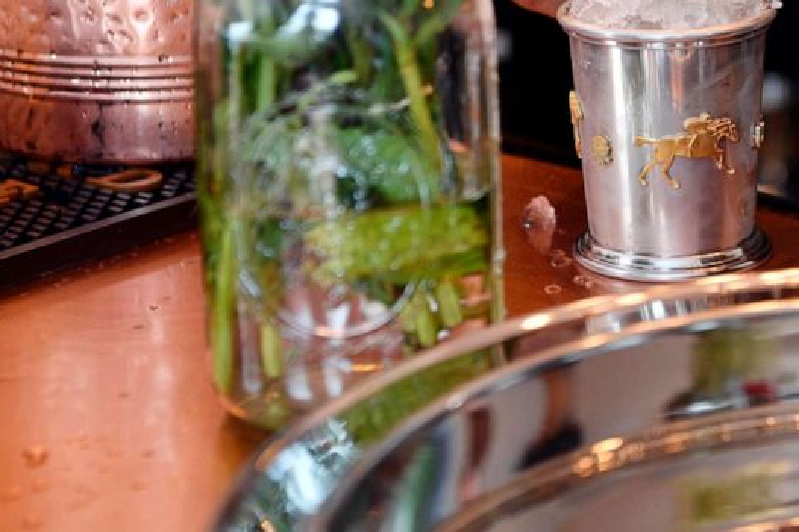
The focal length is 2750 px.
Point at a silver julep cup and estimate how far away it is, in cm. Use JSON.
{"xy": [670, 146], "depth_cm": 98.5}
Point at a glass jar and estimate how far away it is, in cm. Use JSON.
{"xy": [343, 146], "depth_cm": 86.1}
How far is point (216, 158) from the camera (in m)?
0.88
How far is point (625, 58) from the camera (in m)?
0.98
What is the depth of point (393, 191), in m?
0.87
